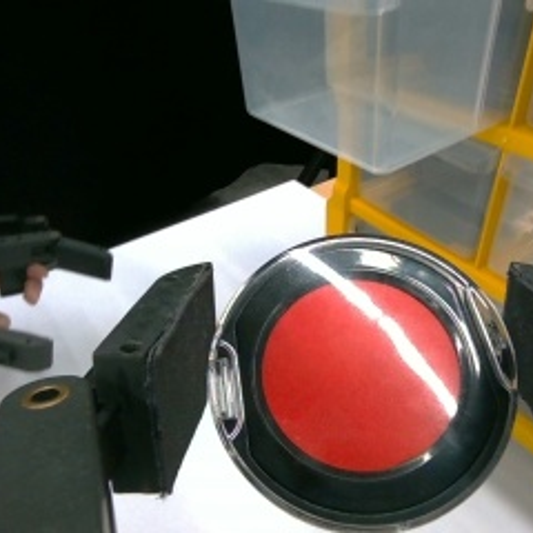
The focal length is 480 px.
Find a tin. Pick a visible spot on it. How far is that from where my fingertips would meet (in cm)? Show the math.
Where the fingertips would meet: at (357, 294), depth ≈ 11.2 cm
Tin: at (360, 376), depth ≈ 8.2 cm
Forward = object depth − fingertip depth = 8.2 − 11.2 = -3.0 cm
Right of the fingertips ≈ -0.2 cm
Down from the fingertips ≈ 1.2 cm
Straight-line distance = √(forward² + right² + down²) = √((-3.0)² + (-0.2)² + 1.2²) = 3.2 cm
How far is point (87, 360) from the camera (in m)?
0.41
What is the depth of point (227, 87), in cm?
146.5
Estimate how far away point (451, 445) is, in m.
0.08
